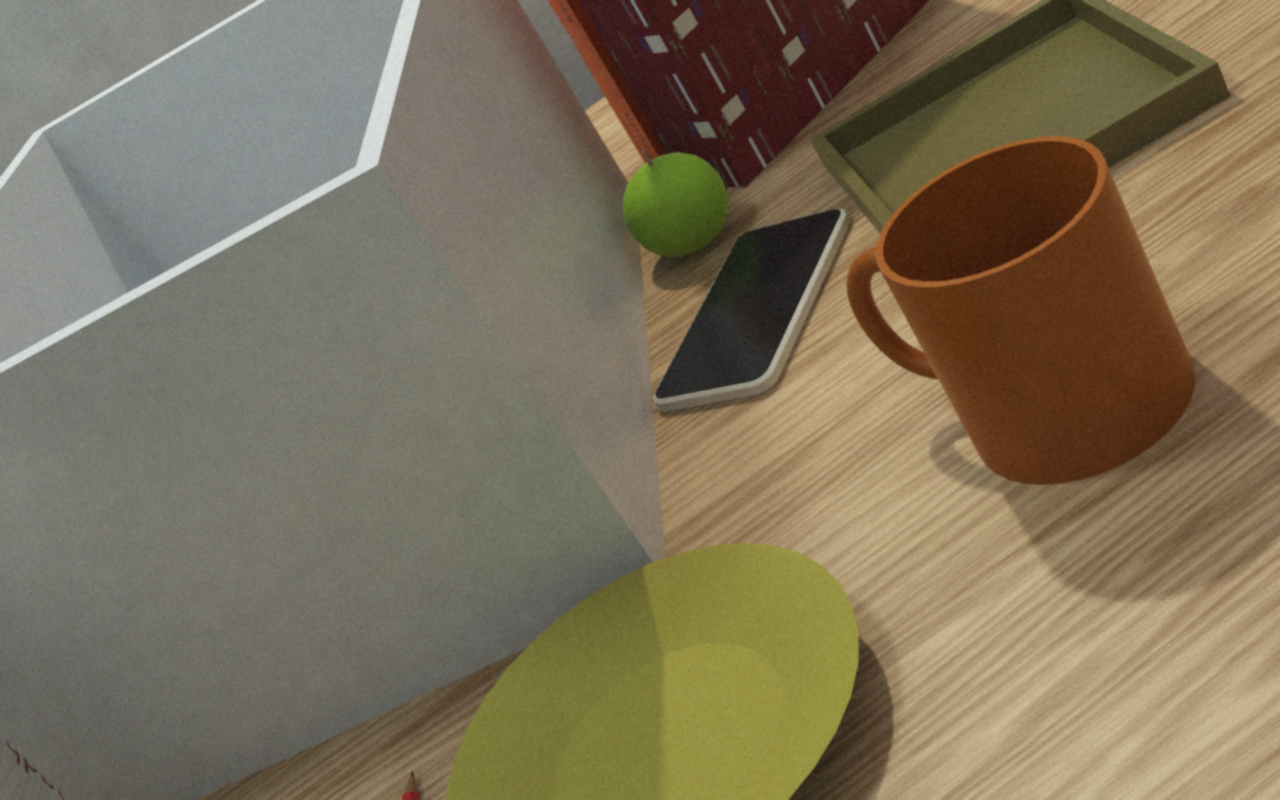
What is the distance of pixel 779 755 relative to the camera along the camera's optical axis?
56.3 centimetres

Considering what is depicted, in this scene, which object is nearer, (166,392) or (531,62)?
(166,392)

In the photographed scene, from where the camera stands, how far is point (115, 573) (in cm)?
67.7

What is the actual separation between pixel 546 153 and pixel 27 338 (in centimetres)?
29.5

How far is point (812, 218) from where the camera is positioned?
2.833 ft

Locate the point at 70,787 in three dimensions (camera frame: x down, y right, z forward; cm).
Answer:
(17.6, -25.9, 73.8)

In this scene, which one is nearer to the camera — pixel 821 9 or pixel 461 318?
pixel 461 318

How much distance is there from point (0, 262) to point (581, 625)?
0.420m

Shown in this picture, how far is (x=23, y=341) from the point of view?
864 millimetres

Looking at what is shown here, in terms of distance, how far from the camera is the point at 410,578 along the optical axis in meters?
0.684

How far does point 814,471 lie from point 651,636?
0.106 m

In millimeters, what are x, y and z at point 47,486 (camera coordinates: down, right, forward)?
(35, -238, 653)

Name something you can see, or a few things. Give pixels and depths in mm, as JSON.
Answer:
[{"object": "phone", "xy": [752, 312], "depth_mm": 817}]

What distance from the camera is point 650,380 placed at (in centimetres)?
83.3

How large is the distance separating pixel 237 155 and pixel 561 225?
11.36 inches

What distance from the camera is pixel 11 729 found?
2.360ft

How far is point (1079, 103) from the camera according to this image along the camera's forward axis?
824mm

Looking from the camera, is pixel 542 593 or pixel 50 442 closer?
pixel 50 442
